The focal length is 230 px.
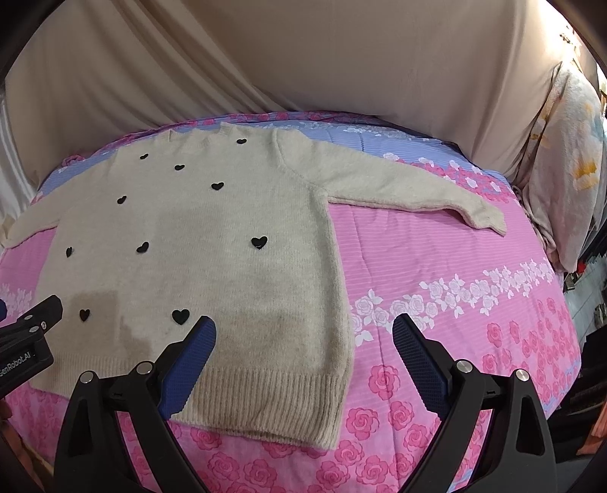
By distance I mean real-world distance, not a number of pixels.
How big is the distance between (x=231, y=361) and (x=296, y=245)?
15.6 cm

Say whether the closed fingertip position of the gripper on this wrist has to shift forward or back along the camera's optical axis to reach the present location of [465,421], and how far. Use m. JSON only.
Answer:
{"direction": "back", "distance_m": 0.089}

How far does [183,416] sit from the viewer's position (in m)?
0.159

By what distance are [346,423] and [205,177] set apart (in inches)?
15.76

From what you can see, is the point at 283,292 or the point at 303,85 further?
the point at 303,85

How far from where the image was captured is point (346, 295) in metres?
0.246

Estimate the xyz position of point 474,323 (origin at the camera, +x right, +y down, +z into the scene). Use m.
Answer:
(0.236, 0.095, 0.250)

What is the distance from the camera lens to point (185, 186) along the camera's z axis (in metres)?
0.342

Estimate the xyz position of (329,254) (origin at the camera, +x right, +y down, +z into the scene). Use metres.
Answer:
(0.031, 0.000, 0.275)

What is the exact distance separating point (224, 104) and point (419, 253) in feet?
1.855

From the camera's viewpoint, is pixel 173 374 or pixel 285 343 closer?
pixel 173 374

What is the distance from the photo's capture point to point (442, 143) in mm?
530

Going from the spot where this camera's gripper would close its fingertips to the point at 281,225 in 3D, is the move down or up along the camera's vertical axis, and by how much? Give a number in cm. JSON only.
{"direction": "up", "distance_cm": 7.4}

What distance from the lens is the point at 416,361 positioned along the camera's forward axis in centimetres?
8.2

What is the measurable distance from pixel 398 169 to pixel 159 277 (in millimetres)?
453

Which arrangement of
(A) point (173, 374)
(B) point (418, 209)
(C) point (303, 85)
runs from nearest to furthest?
1. (A) point (173, 374)
2. (B) point (418, 209)
3. (C) point (303, 85)

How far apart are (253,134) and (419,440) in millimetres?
570

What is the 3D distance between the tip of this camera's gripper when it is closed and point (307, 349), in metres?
0.104

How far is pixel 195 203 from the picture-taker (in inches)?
12.59

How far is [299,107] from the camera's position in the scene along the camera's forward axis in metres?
0.532

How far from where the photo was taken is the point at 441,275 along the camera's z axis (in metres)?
0.291

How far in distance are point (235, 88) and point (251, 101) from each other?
0.201 ft

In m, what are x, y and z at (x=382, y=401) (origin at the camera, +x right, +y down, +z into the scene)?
(0.081, 0.151, 0.196)

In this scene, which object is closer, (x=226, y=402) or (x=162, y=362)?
(x=162, y=362)

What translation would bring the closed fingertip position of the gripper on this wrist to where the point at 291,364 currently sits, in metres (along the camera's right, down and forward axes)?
(-0.012, 0.068, 0.077)

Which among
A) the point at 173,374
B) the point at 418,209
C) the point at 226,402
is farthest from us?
the point at 418,209

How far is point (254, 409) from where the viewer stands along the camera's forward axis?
0.578ft
